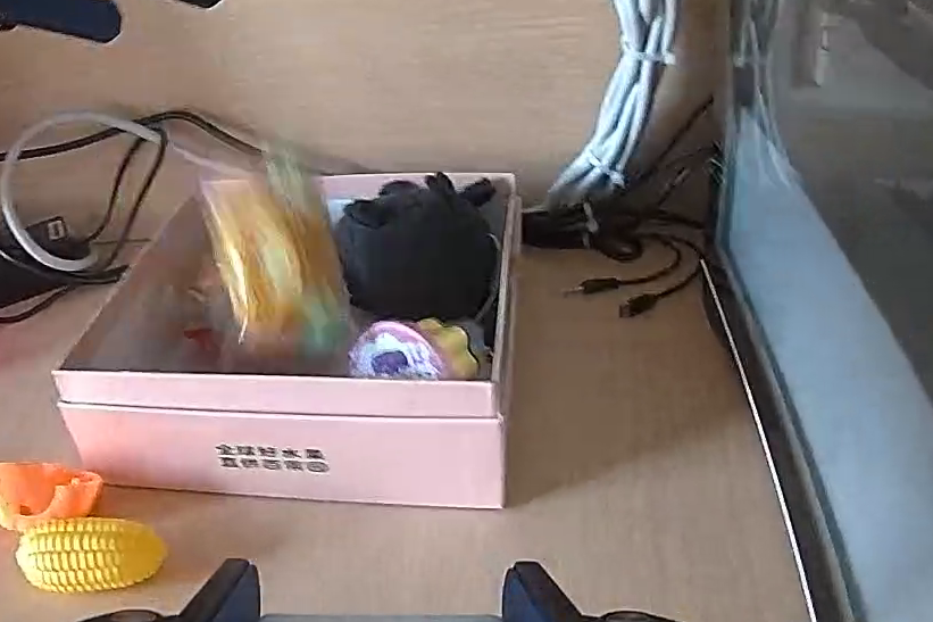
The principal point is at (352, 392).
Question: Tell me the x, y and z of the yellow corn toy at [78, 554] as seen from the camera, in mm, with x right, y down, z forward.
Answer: (-112, 58, 337)

